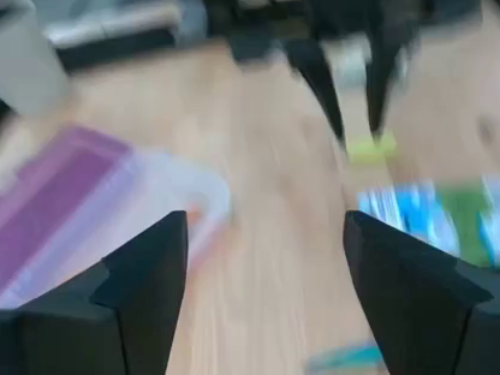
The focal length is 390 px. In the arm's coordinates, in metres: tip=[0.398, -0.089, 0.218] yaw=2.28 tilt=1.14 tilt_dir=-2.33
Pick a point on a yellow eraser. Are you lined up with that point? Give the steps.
Yellow eraser: pixel (367, 150)
Where the gripper would land if lowered straight down: below the picture
Offset right in the picture ~ 0.085 m
Offset up in the picture ~ 0.231 m
Picture right, in the arm's axes = (cos(yaw), sin(yaw)) = (cos(2.28), sin(2.28)) = (-0.651, 0.759)
Picture up, in the arm's axes = (-sin(yaw), cos(yaw)) = (-0.759, -0.651)
Move = offset right * picture right + offset up * picture up = 0.085 * (-0.651, 0.759) + 0.231 * (-0.759, -0.651) = (-0.231, -0.086) m
Target = tip + move = (0.398, -0.089) + (-0.231, -0.086) = (0.167, -0.175) m
Length of the move = sqrt((-0.231)**2 + (-0.086)**2) = 0.246 m
Lined up (within 0.02 m)? 0.246 >= 0.02, so no
